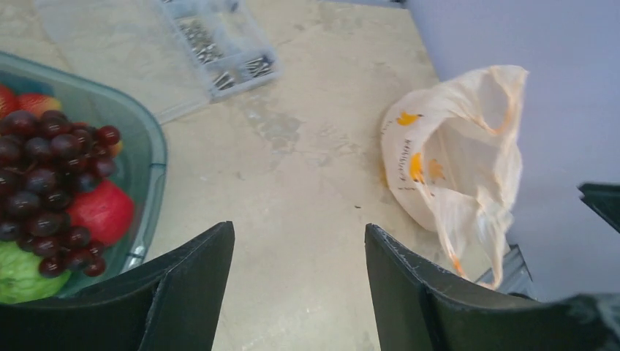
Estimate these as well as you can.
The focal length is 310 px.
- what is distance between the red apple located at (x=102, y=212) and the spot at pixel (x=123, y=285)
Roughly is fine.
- 29 centimeters.
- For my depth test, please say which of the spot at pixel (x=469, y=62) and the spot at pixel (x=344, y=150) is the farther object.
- The spot at pixel (x=469, y=62).
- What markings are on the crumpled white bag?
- It has orange printed patches on it.
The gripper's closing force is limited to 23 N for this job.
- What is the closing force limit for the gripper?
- The closing force limit is 23 N.
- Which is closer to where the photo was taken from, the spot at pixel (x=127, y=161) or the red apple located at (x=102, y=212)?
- The red apple located at (x=102, y=212).
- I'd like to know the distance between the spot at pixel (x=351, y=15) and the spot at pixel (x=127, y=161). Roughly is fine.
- 59 centimeters.
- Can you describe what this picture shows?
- A pair of black gripper fingers is over a worn, light tabletop with a bowl of fruit on the left, a clear divided tray of small metal pieces at the top, and a crumpled white plastic bag on the right.
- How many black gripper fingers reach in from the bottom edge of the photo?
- Two black gripper fingers reach in from the bottom edge.
